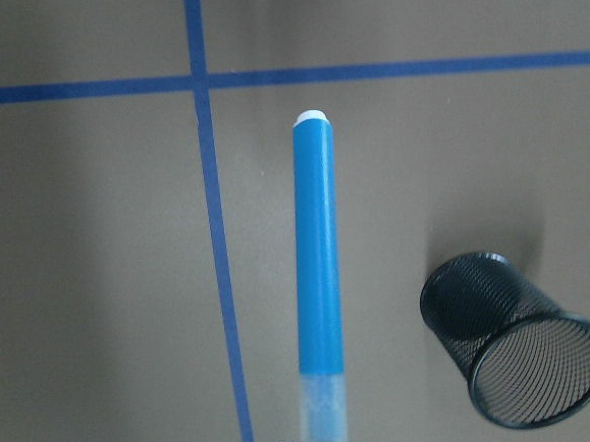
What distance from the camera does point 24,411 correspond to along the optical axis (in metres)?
0.380

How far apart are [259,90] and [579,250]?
0.948 feet

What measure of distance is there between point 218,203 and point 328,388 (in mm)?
211

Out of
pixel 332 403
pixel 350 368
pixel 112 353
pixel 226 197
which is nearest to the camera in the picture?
pixel 332 403

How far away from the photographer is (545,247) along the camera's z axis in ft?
1.260

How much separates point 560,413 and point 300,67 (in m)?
0.293

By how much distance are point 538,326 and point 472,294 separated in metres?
0.070

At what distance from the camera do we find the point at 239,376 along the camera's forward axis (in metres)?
0.393

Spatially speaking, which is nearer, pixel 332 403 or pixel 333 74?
pixel 332 403

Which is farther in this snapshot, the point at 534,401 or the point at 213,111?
the point at 534,401

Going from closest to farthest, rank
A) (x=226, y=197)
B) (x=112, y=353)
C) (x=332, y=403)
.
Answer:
(x=332, y=403)
(x=226, y=197)
(x=112, y=353)

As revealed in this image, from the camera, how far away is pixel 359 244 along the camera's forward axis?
36.3cm

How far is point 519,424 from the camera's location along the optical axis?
0.331m

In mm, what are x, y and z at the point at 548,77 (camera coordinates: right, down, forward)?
(179, -101, 334)

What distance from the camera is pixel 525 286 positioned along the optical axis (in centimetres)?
34.0

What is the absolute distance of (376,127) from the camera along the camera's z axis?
1.088 ft

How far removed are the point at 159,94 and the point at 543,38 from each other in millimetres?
263

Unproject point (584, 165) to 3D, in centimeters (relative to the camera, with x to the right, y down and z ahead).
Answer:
(22.0, -4.2, 36.2)

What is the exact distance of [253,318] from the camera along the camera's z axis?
375mm

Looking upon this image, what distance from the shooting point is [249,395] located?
0.401 m

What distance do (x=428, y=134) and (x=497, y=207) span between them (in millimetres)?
84

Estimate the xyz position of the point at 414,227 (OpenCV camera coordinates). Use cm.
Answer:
(9.1, 0.5, 36.3)

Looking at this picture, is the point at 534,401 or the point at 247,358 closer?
the point at 534,401
